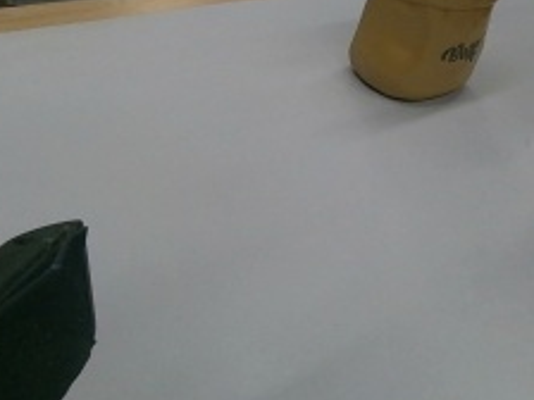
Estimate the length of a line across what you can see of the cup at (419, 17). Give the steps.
Real size ≈ 7.8 cm
Endpoints: (366, 0), (486, 40)
Size in pixels = √((486 - 366)² + (40 - 0)²) = 126 px
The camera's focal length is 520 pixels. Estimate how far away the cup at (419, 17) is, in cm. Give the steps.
Depth = focal length × real size / size in pixels = 520 × 7.8 / 126 = 32.2 cm
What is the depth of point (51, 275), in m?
0.073
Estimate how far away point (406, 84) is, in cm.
31.6
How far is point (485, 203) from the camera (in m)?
0.258
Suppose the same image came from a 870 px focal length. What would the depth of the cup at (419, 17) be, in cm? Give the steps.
Depth = focal length × real size / size in pixels = 870 × 7.8 / 126 = 53.9 cm
